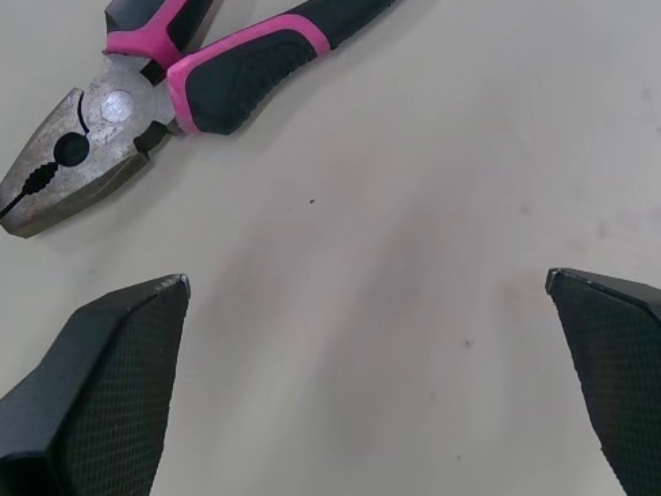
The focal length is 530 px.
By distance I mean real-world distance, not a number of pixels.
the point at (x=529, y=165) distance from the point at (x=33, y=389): 12.1 cm
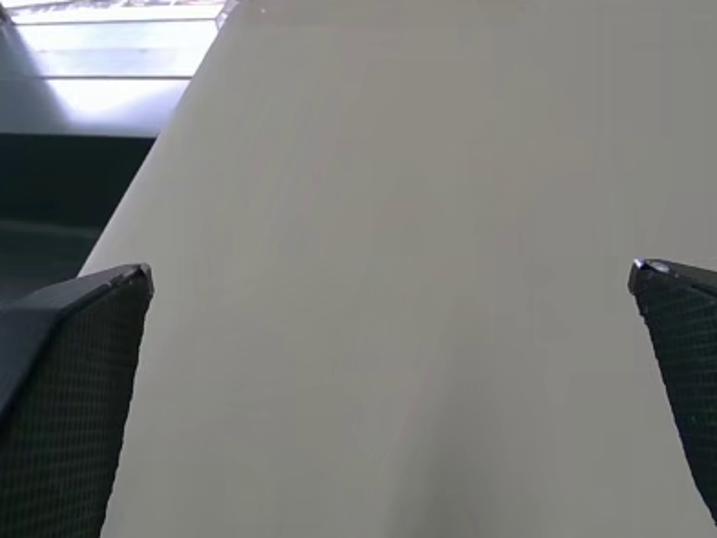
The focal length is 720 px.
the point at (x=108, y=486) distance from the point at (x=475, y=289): 13.7 cm
